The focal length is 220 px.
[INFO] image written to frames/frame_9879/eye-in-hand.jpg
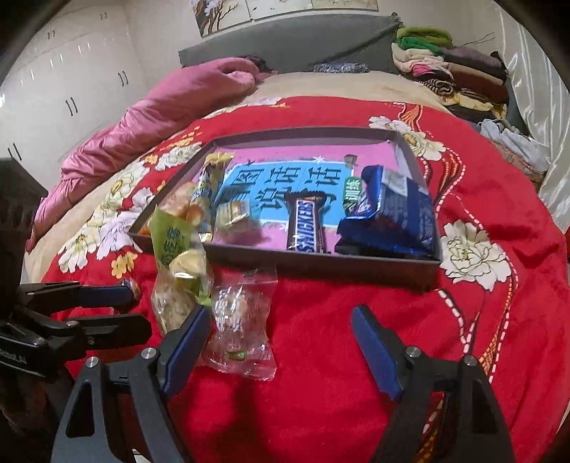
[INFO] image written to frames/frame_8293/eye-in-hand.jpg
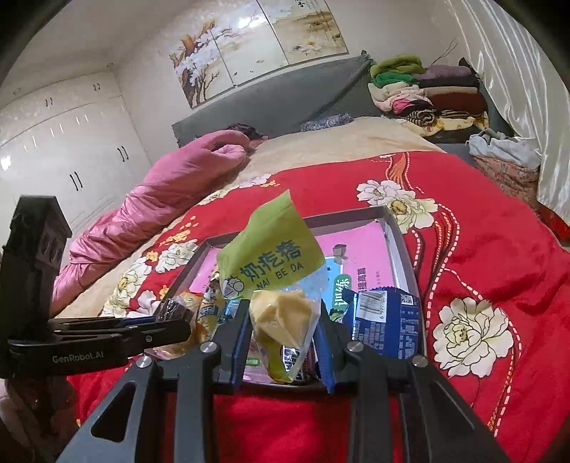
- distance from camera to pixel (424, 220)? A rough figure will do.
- approx. 250 millimetres
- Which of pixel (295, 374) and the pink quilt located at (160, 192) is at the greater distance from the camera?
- the pink quilt located at (160, 192)
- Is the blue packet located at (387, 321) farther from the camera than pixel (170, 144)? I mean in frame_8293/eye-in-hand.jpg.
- no
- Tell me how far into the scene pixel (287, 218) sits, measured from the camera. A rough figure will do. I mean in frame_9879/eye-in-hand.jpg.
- approx. 207 millimetres
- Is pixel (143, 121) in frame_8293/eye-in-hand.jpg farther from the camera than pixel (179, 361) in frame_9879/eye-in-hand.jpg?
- yes
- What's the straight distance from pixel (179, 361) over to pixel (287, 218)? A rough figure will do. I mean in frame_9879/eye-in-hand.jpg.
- approx. 161 millimetres
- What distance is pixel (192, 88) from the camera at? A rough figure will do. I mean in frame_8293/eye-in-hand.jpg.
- approx. 1838 millimetres
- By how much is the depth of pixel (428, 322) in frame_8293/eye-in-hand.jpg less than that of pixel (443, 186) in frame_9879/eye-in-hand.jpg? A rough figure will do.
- 33 millimetres
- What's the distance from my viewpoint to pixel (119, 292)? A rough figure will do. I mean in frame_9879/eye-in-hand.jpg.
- approx. 154 millimetres
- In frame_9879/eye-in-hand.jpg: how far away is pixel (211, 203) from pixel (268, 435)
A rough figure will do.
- approx. 218 millimetres
